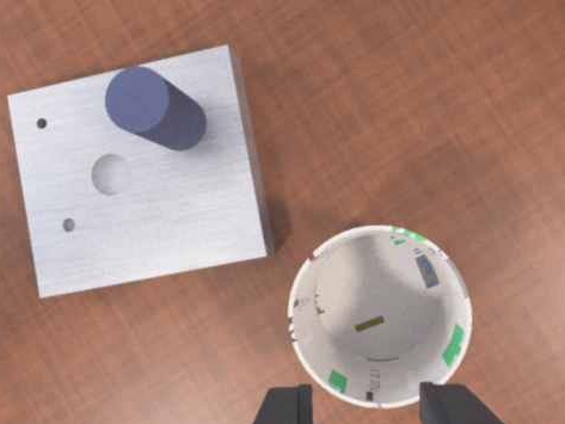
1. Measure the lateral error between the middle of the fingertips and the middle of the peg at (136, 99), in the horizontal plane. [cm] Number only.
14
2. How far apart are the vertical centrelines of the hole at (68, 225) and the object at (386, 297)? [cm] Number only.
18
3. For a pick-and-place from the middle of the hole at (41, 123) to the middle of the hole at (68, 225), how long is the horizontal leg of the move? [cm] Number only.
6
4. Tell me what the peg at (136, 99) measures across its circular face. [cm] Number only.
3
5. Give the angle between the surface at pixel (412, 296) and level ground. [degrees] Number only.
0
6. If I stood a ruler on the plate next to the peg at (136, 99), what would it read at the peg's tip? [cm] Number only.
6
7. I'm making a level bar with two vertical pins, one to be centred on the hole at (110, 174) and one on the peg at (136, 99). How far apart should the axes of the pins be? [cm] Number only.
5
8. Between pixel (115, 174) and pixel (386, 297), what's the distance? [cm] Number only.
17
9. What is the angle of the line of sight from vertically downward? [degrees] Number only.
9
